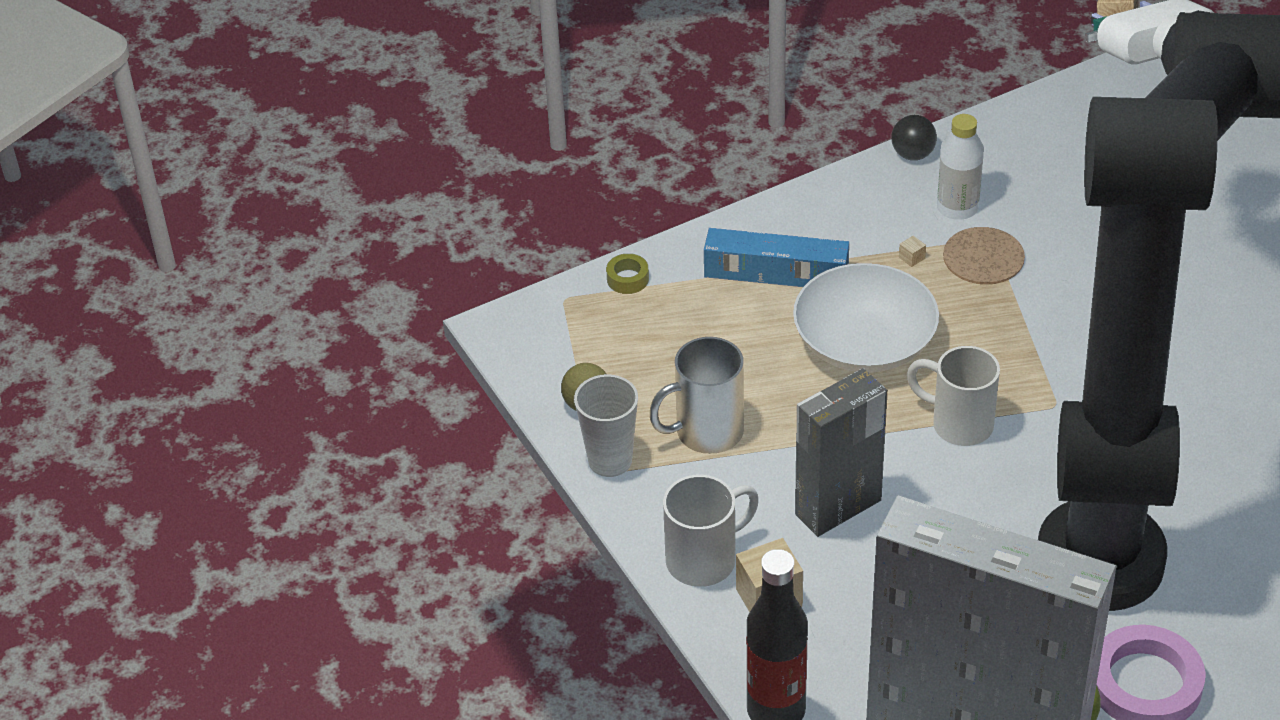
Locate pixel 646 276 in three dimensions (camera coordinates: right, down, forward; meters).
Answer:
(0.008, -0.099, 2.876)

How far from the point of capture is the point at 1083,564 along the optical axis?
2.168 metres

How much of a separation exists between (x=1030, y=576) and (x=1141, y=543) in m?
0.402

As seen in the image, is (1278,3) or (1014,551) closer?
(1014,551)

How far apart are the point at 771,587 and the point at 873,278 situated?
644 millimetres

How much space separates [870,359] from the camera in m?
2.782

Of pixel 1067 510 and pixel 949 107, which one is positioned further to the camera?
pixel 949 107

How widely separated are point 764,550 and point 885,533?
334mm

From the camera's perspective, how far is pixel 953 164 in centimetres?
289.0

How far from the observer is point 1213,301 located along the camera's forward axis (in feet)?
9.304

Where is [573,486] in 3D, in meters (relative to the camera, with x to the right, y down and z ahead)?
(-0.073, 0.140, 2.669)

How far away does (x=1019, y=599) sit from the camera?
2.172 m

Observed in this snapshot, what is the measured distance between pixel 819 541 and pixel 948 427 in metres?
0.206

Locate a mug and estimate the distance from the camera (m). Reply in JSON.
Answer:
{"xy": [705, 396], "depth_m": 2.629}

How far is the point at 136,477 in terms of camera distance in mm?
3666

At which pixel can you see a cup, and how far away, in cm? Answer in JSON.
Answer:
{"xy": [607, 422], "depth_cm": 259.7}

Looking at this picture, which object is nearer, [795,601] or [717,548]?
[795,601]

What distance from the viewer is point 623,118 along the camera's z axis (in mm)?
4214

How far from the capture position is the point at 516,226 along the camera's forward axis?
4.029 metres
